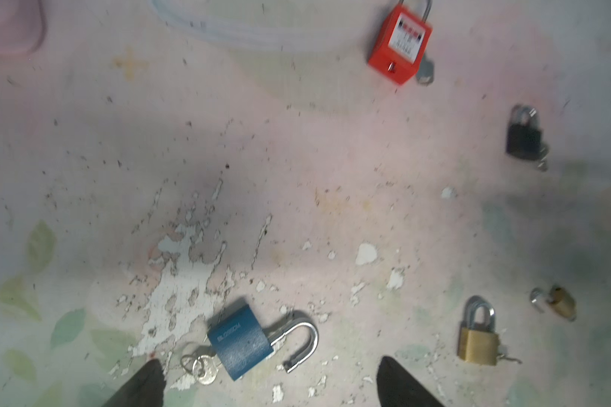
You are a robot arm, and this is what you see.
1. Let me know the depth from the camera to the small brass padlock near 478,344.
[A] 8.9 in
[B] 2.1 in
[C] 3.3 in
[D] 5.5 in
A
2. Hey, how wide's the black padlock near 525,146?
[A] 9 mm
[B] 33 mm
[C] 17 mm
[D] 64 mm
B
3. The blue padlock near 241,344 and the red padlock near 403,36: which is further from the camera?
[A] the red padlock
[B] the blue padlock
A
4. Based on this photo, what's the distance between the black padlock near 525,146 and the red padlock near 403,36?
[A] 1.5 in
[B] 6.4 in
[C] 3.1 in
B
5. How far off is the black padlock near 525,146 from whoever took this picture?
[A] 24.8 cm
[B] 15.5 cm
A
